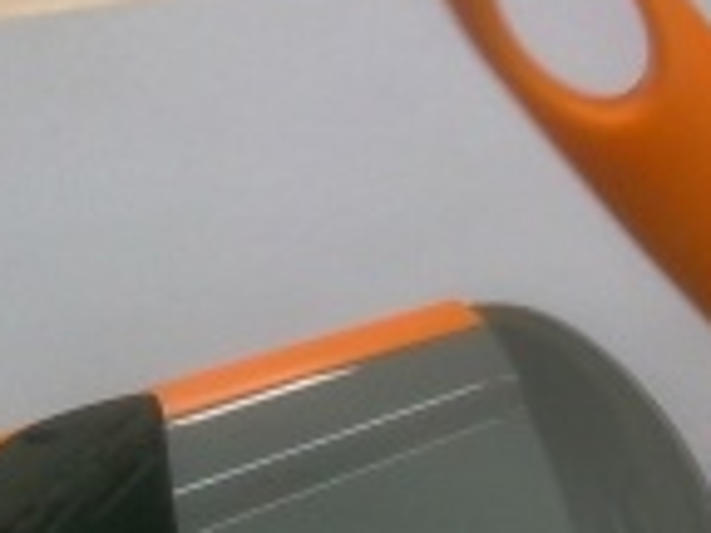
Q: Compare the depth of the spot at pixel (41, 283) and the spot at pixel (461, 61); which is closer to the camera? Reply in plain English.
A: Looking at the spot at pixel (41, 283) and the spot at pixel (461, 61), what sits nearer the lens is the spot at pixel (41, 283).
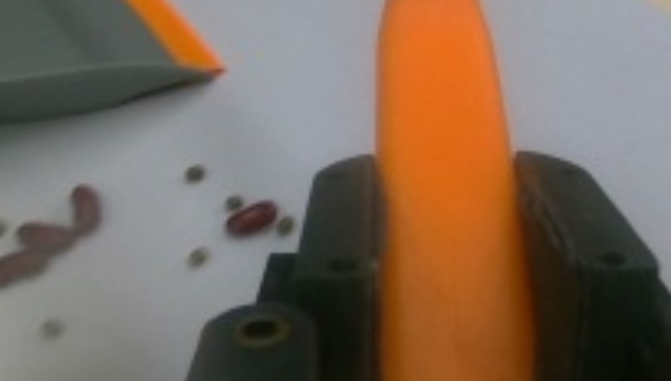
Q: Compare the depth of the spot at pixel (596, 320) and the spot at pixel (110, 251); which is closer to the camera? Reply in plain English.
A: Looking at the spot at pixel (596, 320) and the spot at pixel (110, 251), what sits nearer the lens is the spot at pixel (596, 320).
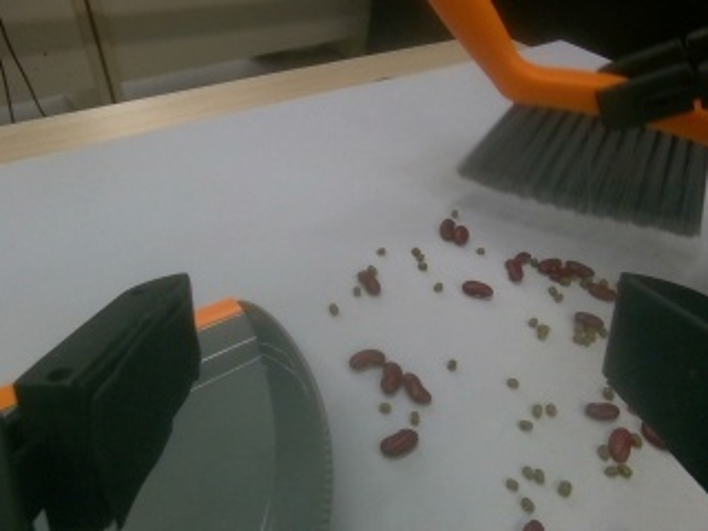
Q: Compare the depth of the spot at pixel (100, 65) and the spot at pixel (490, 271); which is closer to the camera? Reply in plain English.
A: Looking at the spot at pixel (100, 65) and the spot at pixel (490, 271), what sits nearer the lens is the spot at pixel (490, 271).
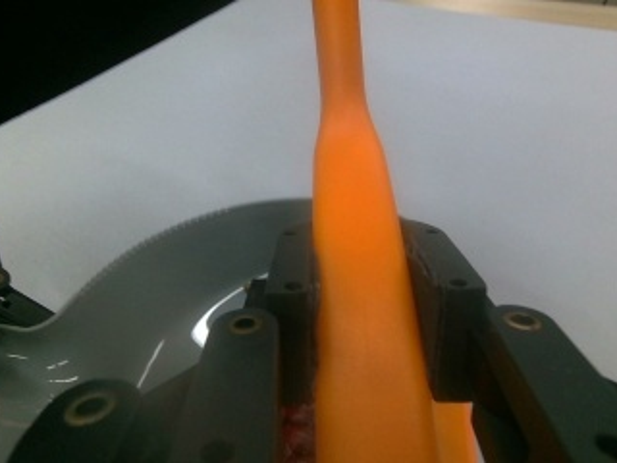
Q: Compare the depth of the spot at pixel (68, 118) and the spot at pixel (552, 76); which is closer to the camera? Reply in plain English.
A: Looking at the spot at pixel (68, 118) and the spot at pixel (552, 76), what sits nearer the lens is the spot at pixel (552, 76).
